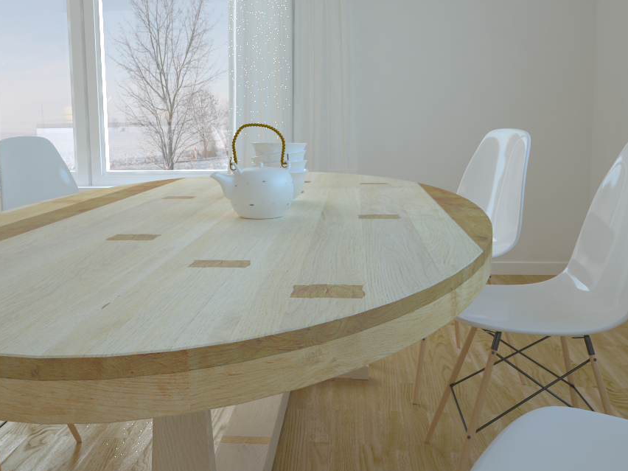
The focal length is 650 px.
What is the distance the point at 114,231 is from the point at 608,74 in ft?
10.3

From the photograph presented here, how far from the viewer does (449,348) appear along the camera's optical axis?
9.01 feet

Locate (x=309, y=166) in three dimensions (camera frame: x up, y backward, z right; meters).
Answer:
(0.41, -3.86, -0.02)

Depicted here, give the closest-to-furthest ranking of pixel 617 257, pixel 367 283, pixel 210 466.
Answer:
pixel 367 283, pixel 210 466, pixel 617 257

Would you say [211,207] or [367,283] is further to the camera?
[211,207]

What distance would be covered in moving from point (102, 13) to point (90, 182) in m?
1.07

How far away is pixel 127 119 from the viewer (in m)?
4.08

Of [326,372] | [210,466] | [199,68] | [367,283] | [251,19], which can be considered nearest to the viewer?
[326,372]

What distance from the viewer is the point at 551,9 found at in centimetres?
372

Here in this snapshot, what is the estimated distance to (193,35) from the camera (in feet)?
13.0

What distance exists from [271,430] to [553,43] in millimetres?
2934

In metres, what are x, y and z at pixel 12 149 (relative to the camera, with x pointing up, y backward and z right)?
(0.32, -2.38, -1.12)

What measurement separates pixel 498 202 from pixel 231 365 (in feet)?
6.39

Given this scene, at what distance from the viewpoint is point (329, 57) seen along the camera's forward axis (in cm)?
378

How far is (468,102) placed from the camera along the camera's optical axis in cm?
384

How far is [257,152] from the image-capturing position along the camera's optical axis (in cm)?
172

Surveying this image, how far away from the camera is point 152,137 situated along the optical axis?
161 inches

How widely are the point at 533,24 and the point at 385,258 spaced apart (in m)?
3.20

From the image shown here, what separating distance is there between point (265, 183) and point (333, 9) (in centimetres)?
263

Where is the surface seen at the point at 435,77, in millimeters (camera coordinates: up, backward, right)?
(935, -3823, 715)

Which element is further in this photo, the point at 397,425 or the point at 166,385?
the point at 397,425

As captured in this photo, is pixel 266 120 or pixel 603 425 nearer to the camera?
pixel 603 425

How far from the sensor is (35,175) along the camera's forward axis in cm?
246
